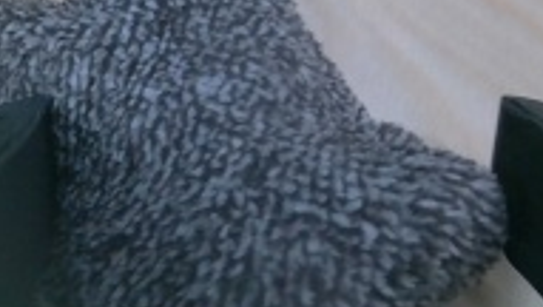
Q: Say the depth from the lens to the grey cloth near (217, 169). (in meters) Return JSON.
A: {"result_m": 0.086}
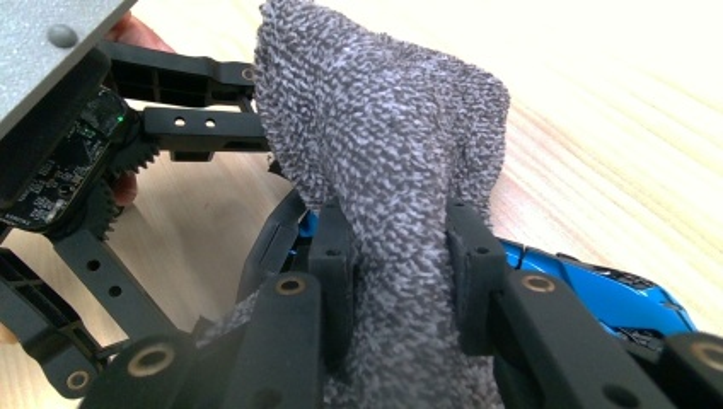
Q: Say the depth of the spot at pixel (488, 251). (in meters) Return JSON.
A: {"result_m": 0.072}
